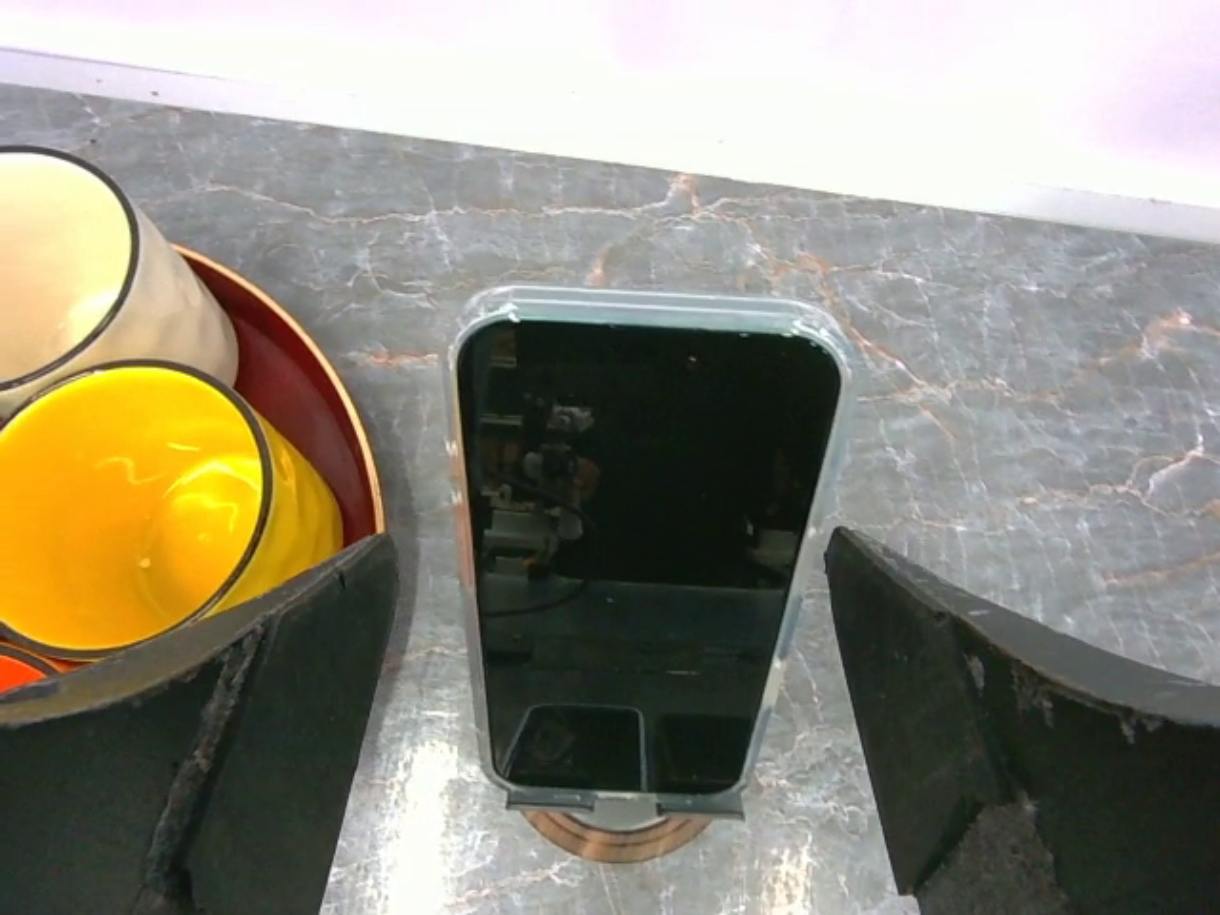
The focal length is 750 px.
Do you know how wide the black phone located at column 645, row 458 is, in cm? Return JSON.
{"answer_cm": 6.8}
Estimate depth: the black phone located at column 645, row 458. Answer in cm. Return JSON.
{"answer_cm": 14.2}
